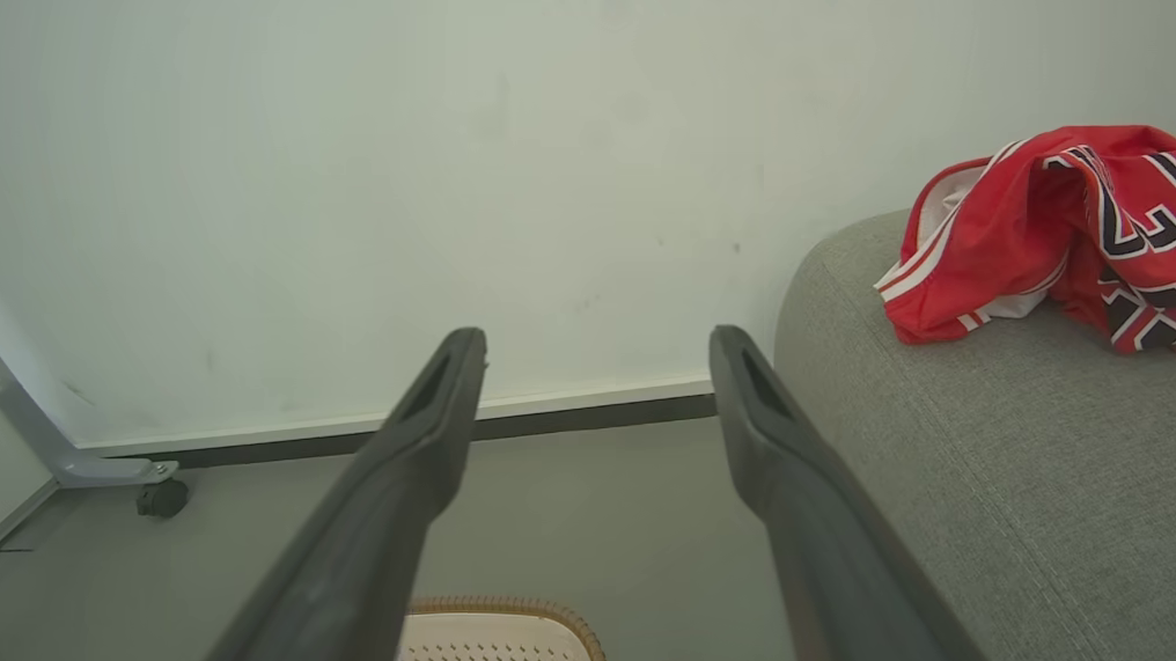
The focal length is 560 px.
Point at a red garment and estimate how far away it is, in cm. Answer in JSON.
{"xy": [1092, 219], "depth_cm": 25.6}
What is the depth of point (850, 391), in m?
0.402
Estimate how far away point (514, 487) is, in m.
0.771
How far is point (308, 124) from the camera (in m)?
0.633
